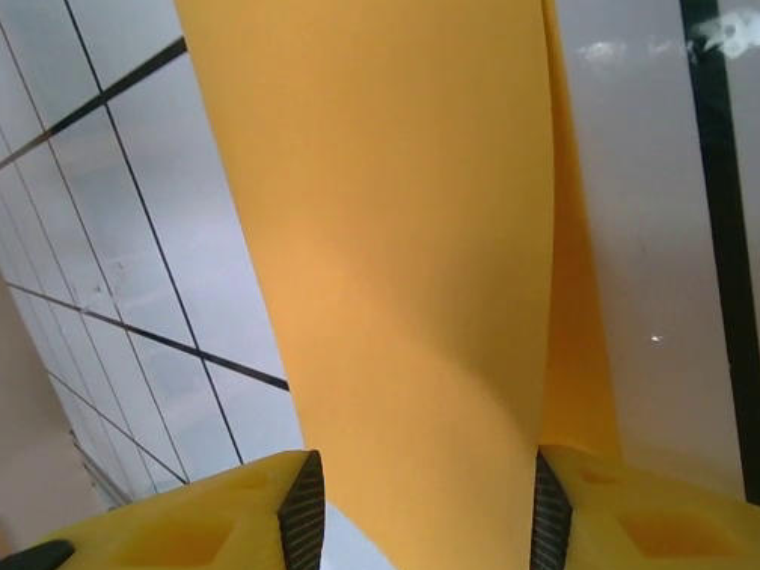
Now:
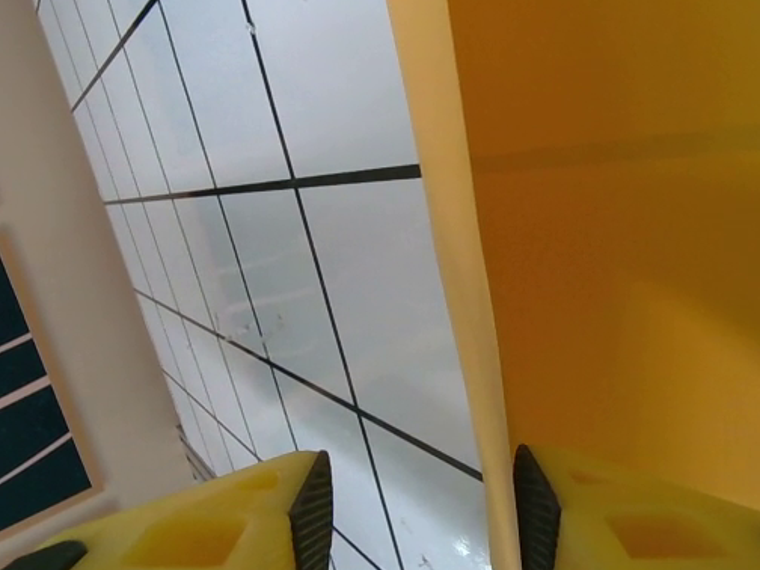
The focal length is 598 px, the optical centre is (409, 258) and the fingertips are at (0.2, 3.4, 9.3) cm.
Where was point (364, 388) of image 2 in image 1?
[199, 325]
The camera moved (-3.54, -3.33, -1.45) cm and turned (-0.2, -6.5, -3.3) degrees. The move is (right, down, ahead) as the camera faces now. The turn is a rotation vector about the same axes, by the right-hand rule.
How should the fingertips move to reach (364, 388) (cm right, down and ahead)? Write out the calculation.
In image 1: (199, 325)
Lens distortion: small
With the camera's turn undone = (199, 325) rotated by (0.2, 6.5, 3.3) degrees = (269, 311)
Shift in x = 269 − 364 = -95 px
Pixels from centre = 269 − 409 = -140 px
Depth = (focal length × move right − pixels from centre × move ahead) / shift = (598 × (-3.54) − (-140) × (-1.45)) / (-95) = (-2116.92 − 203) / (-95) = -2319.92 / (-95) = 24.4 cm
Right of the camera = (x − centre x) × depth / focal length = (364 − 409) × 24.4 / 598 = -1.8 cm
Down from the camera = (y − centre y) × depth / focal length = (388 − 258) × 24.4 / 598 = 5.3 cm
From the fingertips = (right, down, depth) − fingertips = (-1.8, 5.3, 24.4) − (0.2, 3.4, 9.3) = (-2.0, 1.9, 15.1) cm
Between the fingers? no
